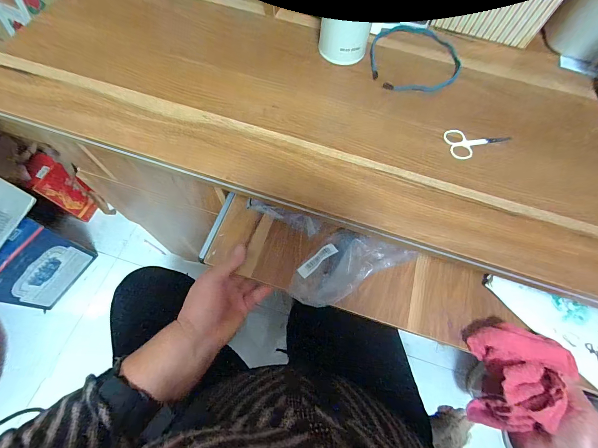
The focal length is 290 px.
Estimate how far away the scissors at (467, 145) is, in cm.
34.9
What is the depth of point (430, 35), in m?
0.392
